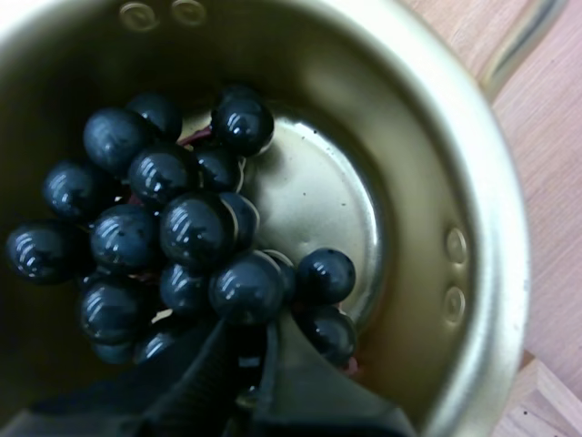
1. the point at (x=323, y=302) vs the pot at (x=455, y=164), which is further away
point at (x=323, y=302)
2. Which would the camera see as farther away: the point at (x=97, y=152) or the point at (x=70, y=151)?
point at (x=70, y=151)
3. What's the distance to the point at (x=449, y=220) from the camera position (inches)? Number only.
3.6
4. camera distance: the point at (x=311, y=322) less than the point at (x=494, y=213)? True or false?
False.
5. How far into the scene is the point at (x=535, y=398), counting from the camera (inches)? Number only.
5.2
